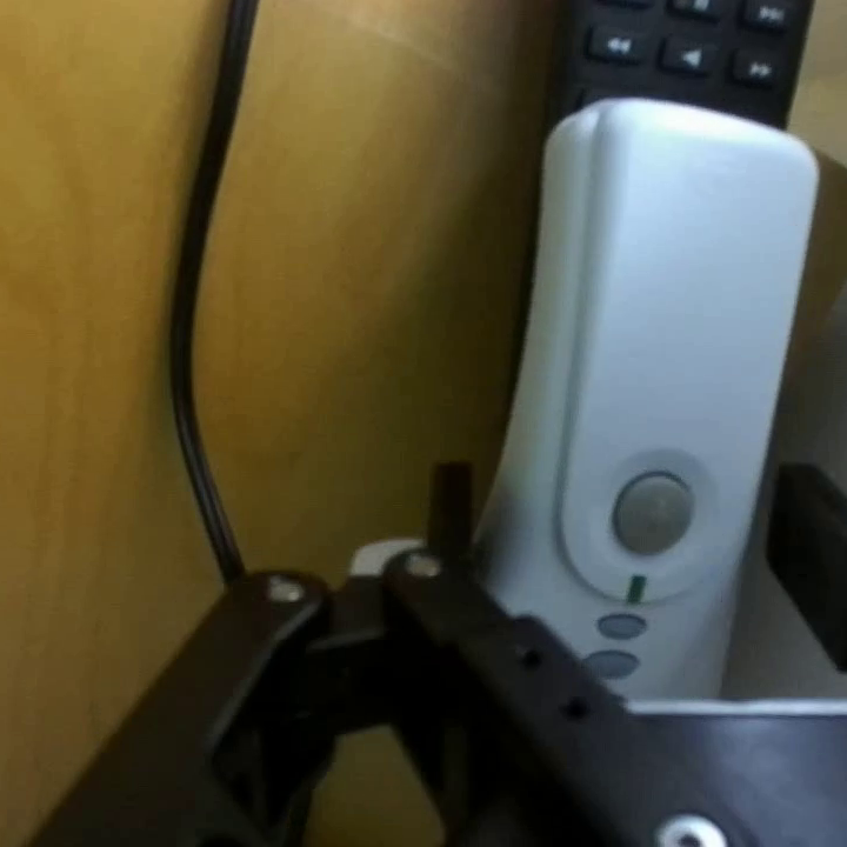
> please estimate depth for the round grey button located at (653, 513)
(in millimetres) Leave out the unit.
153
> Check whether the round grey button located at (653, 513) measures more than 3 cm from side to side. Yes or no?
No
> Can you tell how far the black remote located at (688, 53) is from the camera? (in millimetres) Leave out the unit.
163
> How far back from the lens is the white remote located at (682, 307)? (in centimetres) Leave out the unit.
14.7
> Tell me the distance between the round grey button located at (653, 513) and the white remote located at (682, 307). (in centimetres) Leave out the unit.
3.6
